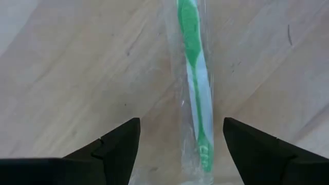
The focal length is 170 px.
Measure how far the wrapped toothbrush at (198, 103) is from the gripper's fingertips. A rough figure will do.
0.02 m

